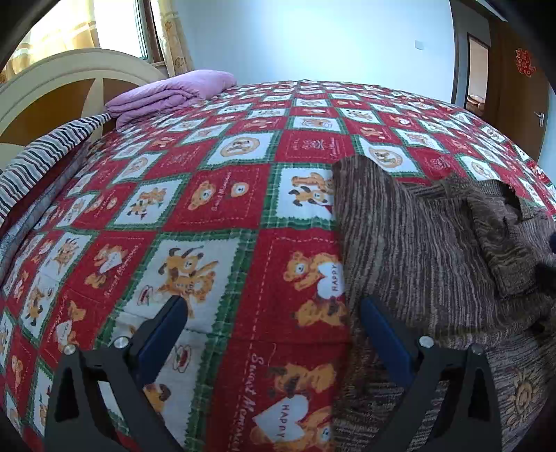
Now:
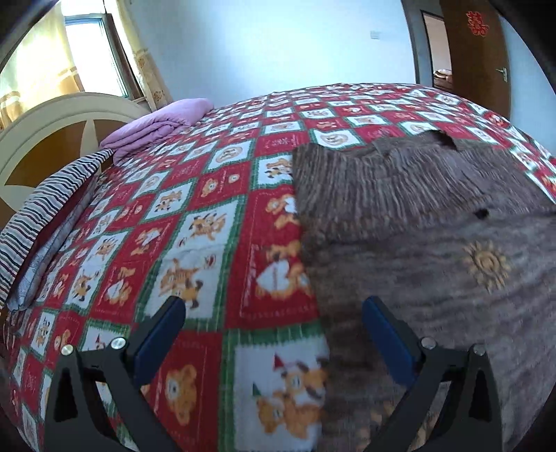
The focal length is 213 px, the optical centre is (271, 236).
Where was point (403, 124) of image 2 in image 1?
[463, 158]
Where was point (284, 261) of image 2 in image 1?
[302, 402]
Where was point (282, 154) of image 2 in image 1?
[317, 167]
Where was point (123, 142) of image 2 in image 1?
[129, 106]
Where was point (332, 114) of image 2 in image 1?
[377, 120]
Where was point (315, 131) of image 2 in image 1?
[360, 138]
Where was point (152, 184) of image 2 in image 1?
[137, 169]
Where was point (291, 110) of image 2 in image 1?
[326, 103]
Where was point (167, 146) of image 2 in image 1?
[173, 118]
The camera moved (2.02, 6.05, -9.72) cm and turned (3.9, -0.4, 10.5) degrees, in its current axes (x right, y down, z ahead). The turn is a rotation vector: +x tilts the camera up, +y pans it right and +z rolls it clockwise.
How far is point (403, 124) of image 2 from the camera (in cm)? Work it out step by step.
In image 1: (463, 158)
Lens distortion: too large to triangulate
Depth ≈ 33.1 cm
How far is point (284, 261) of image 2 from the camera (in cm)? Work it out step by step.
In image 1: (302, 402)
Lens distortion: too large to triangulate
Depth ≈ 17.0 cm
